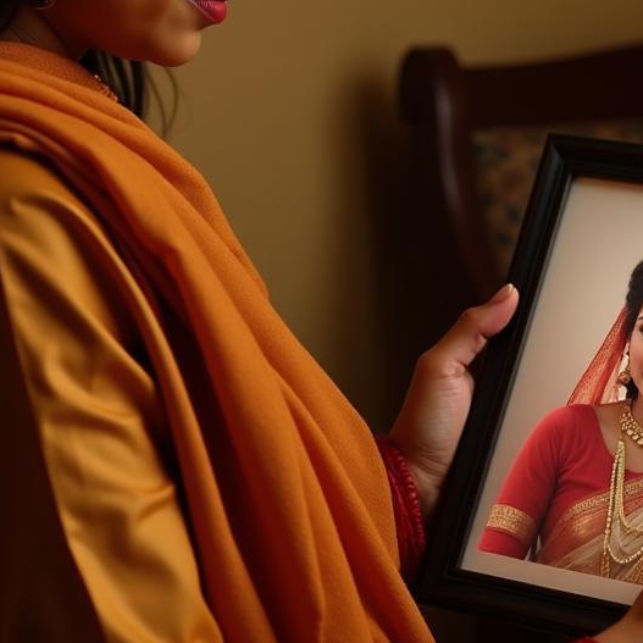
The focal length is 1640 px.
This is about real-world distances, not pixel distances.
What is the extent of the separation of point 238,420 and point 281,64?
5.08ft

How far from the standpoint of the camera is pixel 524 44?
2.79 m

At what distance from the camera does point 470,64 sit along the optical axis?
2709 mm

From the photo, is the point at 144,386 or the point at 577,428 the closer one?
the point at 144,386

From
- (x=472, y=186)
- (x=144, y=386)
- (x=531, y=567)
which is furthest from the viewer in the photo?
(x=472, y=186)

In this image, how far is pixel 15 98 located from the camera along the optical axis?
3.38 ft

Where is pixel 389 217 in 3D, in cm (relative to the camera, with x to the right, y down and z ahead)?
(11, -17, 269)

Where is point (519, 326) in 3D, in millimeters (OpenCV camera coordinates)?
(167, 4, 1385)

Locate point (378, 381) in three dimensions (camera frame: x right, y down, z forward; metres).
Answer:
(0.10, 0.10, 2.74)

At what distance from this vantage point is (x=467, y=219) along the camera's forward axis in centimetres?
250

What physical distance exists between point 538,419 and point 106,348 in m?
0.48

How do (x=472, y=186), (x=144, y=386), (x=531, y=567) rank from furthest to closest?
(x=472, y=186), (x=531, y=567), (x=144, y=386)

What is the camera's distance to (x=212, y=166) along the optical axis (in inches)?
99.3

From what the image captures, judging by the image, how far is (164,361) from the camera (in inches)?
39.8

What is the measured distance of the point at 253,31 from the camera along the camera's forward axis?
2.50 meters

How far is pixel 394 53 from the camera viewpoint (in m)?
2.64

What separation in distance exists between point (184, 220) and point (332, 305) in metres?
1.57

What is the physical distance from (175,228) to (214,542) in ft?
0.65

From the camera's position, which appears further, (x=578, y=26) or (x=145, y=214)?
(x=578, y=26)

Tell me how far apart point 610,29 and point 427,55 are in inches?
20.2

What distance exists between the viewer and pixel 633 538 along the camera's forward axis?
4.13 feet

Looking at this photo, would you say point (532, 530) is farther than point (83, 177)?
Yes

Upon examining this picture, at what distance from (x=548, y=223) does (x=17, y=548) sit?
2.00 feet
